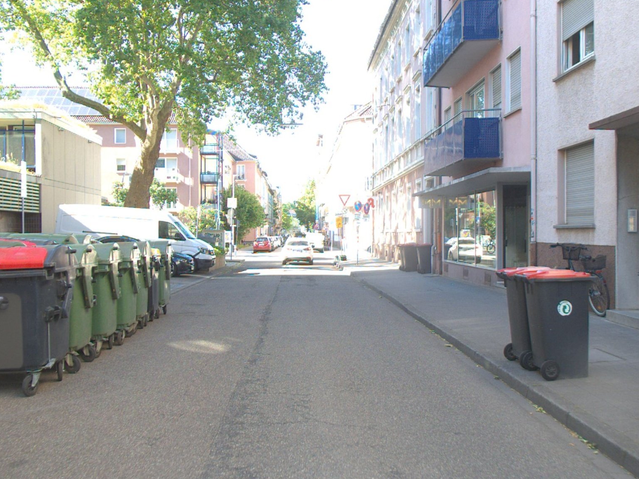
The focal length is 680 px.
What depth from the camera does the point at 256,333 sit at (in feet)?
36.3

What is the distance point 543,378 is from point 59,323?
5.08 metres

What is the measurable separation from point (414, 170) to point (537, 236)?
15.2 m

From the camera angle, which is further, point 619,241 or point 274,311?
point 274,311

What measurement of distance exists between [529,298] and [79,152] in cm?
3522

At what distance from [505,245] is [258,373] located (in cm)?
1116

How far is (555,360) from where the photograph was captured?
689cm

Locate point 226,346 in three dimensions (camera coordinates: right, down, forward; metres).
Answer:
(-1.34, 1.46, 9.71)

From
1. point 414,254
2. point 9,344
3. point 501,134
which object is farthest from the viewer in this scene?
point 414,254

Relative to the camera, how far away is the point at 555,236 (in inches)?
528

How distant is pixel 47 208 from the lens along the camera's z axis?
33.5m

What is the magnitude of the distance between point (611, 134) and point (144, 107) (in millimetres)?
24884

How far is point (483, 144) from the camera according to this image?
16.7 metres

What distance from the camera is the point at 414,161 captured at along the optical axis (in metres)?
29.7

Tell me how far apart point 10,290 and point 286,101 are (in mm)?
28927

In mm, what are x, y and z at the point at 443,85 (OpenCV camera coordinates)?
(3991, -4691, 21653)

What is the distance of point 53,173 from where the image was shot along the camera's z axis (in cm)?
3426

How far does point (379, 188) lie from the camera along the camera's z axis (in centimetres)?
4135

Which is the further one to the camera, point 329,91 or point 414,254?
point 329,91

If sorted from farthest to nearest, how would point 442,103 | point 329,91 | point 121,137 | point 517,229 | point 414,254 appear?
1. point 121,137
2. point 329,91
3. point 414,254
4. point 442,103
5. point 517,229

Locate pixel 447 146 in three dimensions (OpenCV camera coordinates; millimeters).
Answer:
(3530, -2441, 18596)

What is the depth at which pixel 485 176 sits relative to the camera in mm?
15383

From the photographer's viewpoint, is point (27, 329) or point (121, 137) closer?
point (27, 329)
